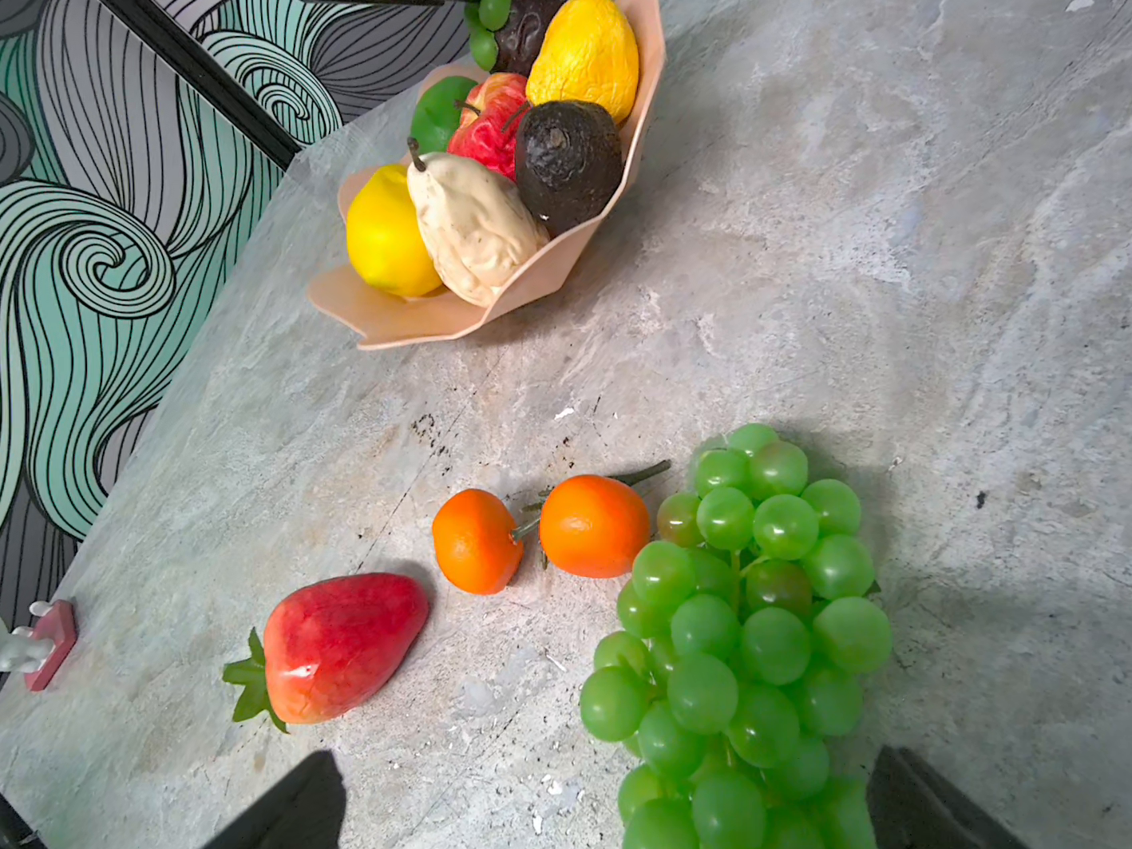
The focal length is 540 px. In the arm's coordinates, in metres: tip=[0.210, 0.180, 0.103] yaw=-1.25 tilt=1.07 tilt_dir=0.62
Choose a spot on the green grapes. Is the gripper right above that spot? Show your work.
Green grapes: at (737, 648)
Spot straight below the gripper: (695, 787)
Gap right in the picture ≈ 0.014 m
Gap up in the picture ≈ 0.030 m
Picture right, in the arm's axes = (cos(yaw), sin(yaw)) = (cos(-1.25), sin(-1.25)) = (0.315, -0.949)
Picture up, in the arm's axes = (-sin(yaw), cos(yaw)) = (0.949, 0.315)
Move = gap right × picture right + gap up × picture up = 0.014 × (0.315, -0.949) + 0.030 × (0.949, 0.315) = (0.033, -0.004) m
New position = tip + move = (0.210, 0.180) + (0.033, -0.004) = (0.243, 0.176) m
Distance to move = √(0.033² + (-0.004)²) = 0.033 m
Lined up (within 0.02 m)? 0.033 ≥ 0.02, so no
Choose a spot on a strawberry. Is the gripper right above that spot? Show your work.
Strawberry: at (338, 648)
Spot straight below the gripper: (695, 787)
Gap right in the picture ≈ -0.164 m
Gap up in the picture ≈ 0.053 m
Picture right, in the arm's axes = (cos(yaw), sin(yaw)) = (cos(-1.25), sin(-1.25)) = (0.315, -0.949)
Picture up, in the arm's axes = (-sin(yaw), cos(yaw)) = (0.949, 0.315)
Move = gap right × picture right + gap up × picture up = -0.164 × (0.315, -0.949) + 0.053 × (0.949, 0.315) = (-0.001, 0.172) m
New position = tip + move = (0.210, 0.180) + (-0.001, 0.172) = (0.209, 0.352) m
Distance to move = √((-0.001)² + 0.172²) = 0.172 m
Lined up (within 0.02 m)? 0.172 ≥ 0.02, so no
